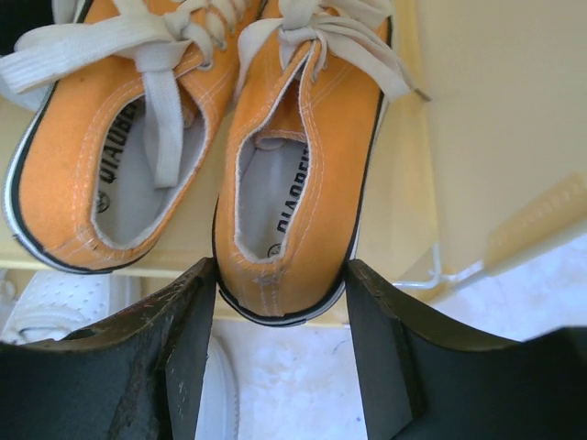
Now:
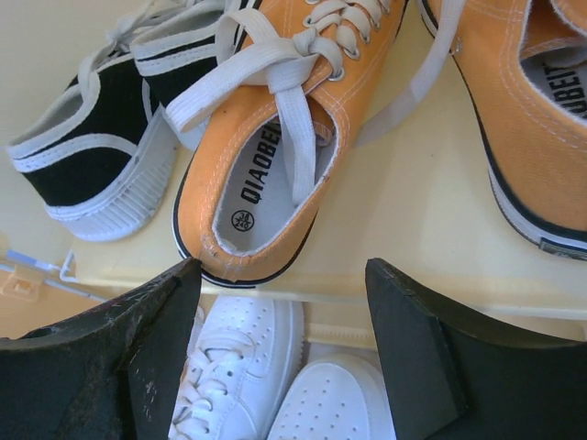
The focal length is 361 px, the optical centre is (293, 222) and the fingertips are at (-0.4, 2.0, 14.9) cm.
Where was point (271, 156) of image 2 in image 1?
[126, 132]
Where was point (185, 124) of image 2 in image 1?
[28, 87]
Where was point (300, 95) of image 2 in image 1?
[171, 80]
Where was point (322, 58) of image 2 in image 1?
[194, 45]
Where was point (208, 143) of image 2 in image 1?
[64, 115]
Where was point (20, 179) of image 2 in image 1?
out of view
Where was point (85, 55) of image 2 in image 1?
out of view
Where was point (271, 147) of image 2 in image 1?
[125, 122]
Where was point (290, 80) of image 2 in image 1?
[161, 62]
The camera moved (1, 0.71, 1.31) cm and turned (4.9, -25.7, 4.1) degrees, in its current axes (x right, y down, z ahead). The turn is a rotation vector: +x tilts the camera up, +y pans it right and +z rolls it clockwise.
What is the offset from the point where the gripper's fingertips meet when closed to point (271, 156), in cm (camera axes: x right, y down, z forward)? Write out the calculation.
Match in image 1: (126, 132)
Lens distortion: small, but the point shifts too little to triangulate reliably
Depth by eye ~ 16.2 cm
Right of the camera = (x - centre x) * depth / focal length = (271 - 293) * 16.2 / 361 = -1.0 cm
Down from the camera = (y - centre y) * depth / focal length = (156 - 222) * 16.2 / 361 = -3.0 cm
From the fingertips = (right, down, depth) - fingertips = (-1.0, -3.0, 16.2) - (-0.4, 2.0, 14.9) = (-0.6, -5.0, 1.3) cm
Would the fingertips close on that exact spot? no
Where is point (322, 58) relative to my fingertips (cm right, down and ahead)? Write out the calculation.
Match in image 1: (194, 45)
Lens distortion: small
Corrected for the turn = (194, 45) rotated by (-4.9, 25.7, -4.1) degrees = (349, 87)
Disparity in y = 87 - 58 = 29 px
Pixels from centre = 87 - 222 = -135 px
Depth = (focal length * move down - pixels from centre * move ahead) / disparity = (361 * 0.71 - (-135) * 1.31) / 29 = (256.31 - (-176.85)) / 29 = 433.16 / 29 = 14.9 cm
Right of the camera = (x - centre x) * depth / focal length = (322 - 293) * 14.9 / 361 = 1.2 cm
Down from the camera = (y - centre y) * depth / focal length = (58 - 222) * 14.9 / 361 = -6.8 cm
From the fingertips = (right, down, depth) - fingertips = (1.2, -6.8, 14.9) - (-0.4, 2.0, 14.9) = (1.6, -8.8, 0.0) cm
Would the fingertips close on that exact spot? no
